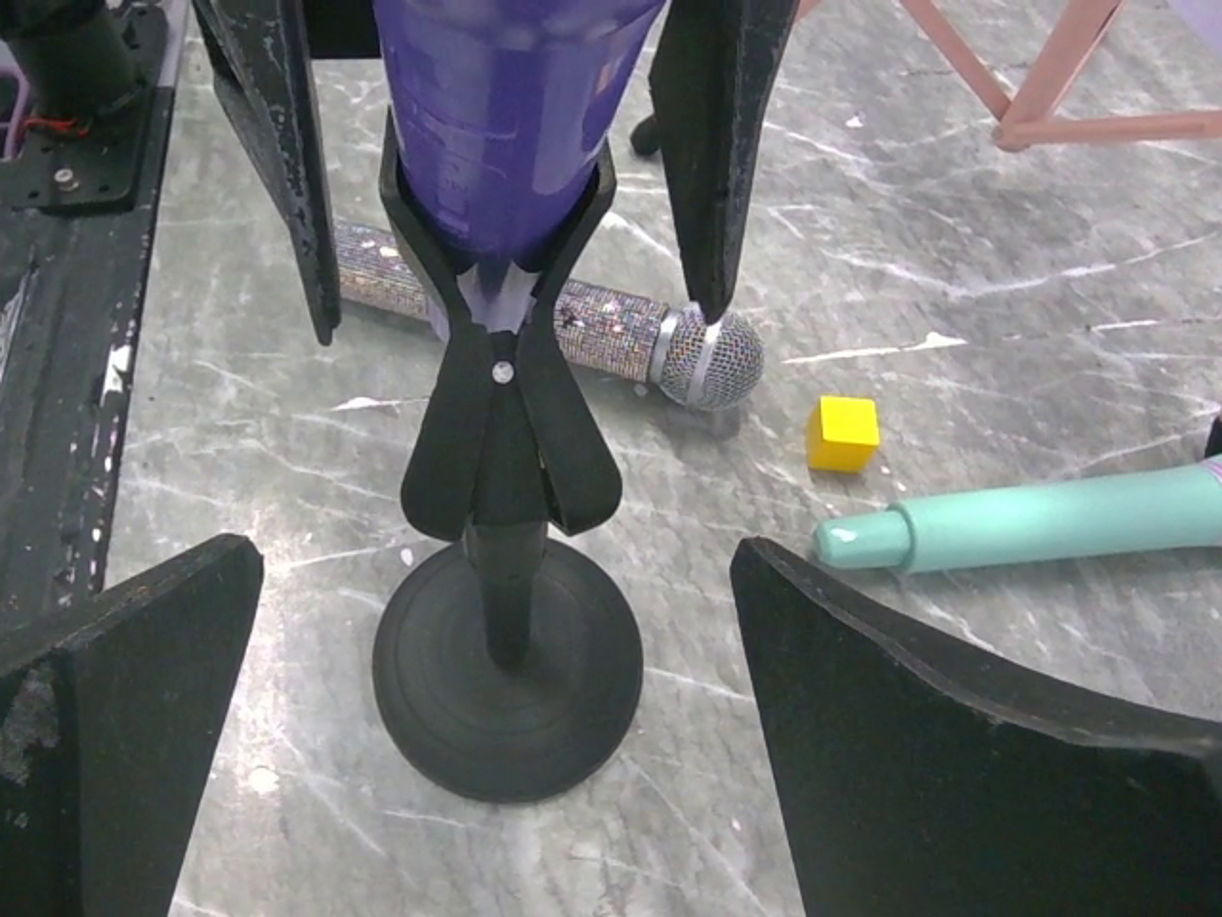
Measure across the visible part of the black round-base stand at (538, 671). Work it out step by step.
Real size ≈ 11.0 cm
Edges: (373, 678), (642, 667)
Size in pixels = sqrt((642 - 373)^2 + (678 - 667)^2) = 269 px
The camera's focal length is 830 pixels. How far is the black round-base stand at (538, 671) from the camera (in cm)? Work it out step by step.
Distance from the camera = focal length * real size / size in pixels = 830 * 11.0 / 269 = 33.9 cm
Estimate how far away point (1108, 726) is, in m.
0.07
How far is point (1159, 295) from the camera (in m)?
0.45
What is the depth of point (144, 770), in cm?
10.7
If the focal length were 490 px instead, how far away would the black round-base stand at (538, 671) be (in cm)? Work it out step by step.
Distance from the camera = focal length * real size / size in pixels = 490 * 11.0 / 269 = 20.0 cm
